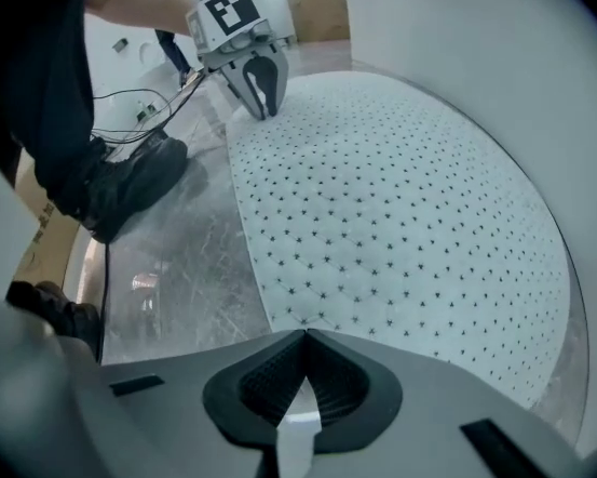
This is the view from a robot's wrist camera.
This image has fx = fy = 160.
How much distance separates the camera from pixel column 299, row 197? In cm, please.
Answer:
14.9 cm
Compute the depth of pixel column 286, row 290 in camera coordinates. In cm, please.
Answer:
11.6 cm
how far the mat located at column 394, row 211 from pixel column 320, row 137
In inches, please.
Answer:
5.0 in
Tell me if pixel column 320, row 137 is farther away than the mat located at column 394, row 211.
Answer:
Yes
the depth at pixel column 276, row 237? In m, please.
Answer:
0.138 m
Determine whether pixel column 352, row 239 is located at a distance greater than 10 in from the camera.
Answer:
No
